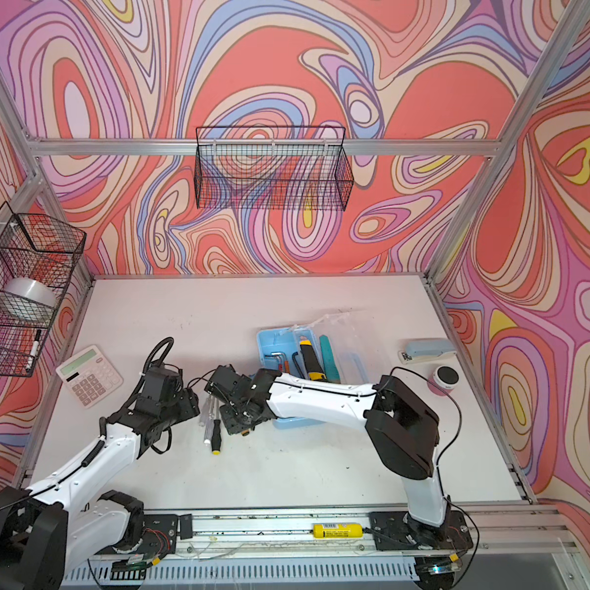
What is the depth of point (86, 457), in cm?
51.2
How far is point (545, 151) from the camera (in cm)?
81.7
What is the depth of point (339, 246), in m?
1.201
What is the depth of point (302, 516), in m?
0.782
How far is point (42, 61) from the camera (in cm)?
79.1
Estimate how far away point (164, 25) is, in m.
0.759
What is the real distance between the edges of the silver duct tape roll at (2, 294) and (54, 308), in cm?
9.5
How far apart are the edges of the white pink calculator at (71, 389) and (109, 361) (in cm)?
11.6
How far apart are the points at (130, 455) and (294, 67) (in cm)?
87.7
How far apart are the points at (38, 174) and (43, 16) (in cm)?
35.0
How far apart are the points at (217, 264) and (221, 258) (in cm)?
3.4
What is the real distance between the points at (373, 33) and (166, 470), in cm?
106.8
